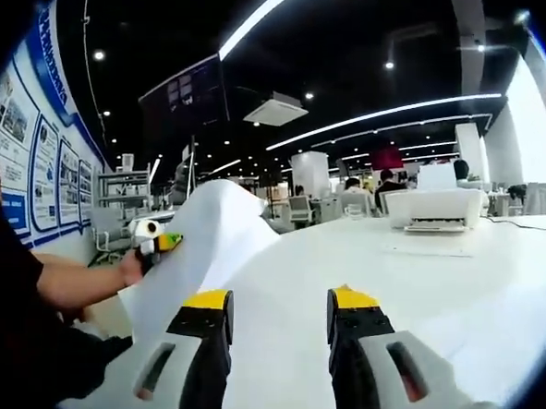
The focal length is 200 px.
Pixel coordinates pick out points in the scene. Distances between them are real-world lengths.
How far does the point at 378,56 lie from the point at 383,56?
0.089m

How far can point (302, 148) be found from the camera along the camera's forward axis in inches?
215.38

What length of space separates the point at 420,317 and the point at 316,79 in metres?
3.428

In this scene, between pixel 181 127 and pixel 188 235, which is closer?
pixel 188 235

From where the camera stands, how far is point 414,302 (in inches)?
7.98

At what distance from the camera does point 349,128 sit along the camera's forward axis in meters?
4.599

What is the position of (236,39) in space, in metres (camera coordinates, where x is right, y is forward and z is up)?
(-0.387, 1.399, 1.651)

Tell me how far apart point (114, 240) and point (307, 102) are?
4.057 metres

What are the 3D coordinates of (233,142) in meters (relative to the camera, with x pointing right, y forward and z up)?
(-1.075, 4.987, 1.661)

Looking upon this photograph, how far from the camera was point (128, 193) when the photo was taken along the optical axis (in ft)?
12.284

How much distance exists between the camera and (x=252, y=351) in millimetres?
172

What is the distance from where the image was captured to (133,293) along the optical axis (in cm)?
26.7

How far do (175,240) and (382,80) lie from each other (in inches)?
145.43

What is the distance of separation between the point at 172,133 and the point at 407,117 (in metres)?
5.102

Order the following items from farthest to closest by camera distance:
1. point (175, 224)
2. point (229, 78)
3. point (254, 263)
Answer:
1. point (229, 78)
2. point (254, 263)
3. point (175, 224)

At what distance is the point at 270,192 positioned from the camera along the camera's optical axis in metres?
4.967

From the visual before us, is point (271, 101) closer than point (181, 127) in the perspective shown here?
No

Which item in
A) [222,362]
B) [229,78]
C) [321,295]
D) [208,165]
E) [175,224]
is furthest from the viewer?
[208,165]

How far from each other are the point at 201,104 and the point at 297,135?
4.349 metres

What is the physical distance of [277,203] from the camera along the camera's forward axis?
4.932 meters

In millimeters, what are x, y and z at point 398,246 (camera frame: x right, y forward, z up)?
(359, 466, -123)

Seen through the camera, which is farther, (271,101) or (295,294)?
(271,101)

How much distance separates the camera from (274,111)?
319.2 cm
